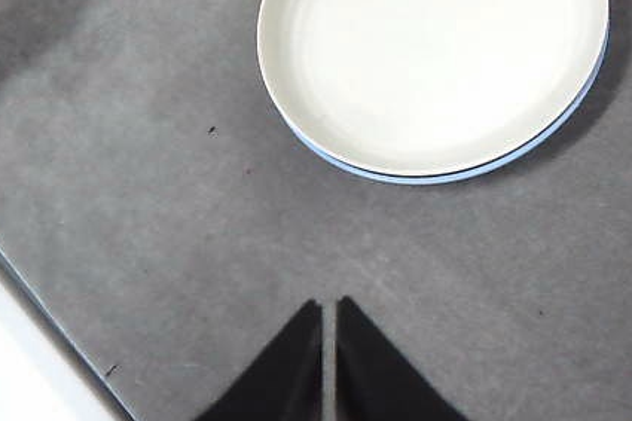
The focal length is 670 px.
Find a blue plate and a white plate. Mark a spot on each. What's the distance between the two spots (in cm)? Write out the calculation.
Blue plate: at (433, 179), depth ≈ 36.6 cm
White plate: at (436, 20), depth ≈ 41.6 cm
Difference across the image ≈ 9.8 cm
Depth difference = 41.6 - 36.6 = 5.0 cm
Total distance = √(difference across the image² + depth difference²) = √(9.8² + 5.0²) = 11.0 cm
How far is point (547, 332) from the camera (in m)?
0.333
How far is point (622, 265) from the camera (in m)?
0.336
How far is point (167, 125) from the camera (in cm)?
45.2
